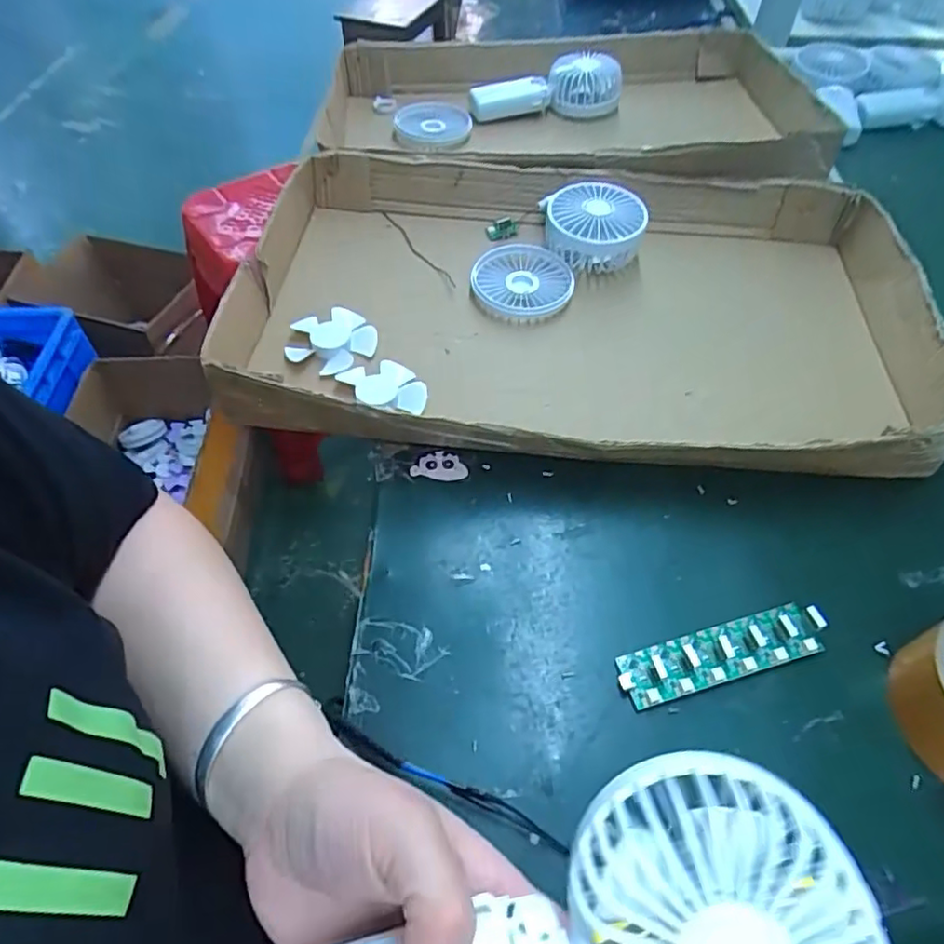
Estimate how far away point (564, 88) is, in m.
0.732
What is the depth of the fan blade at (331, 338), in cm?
50.3
